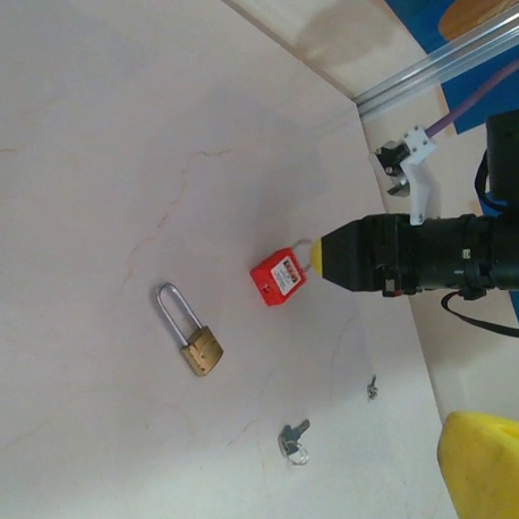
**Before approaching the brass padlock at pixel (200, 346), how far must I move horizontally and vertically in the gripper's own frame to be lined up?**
0.9 cm to the left, 11.8 cm down

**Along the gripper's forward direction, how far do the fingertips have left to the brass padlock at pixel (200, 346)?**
20.1 cm

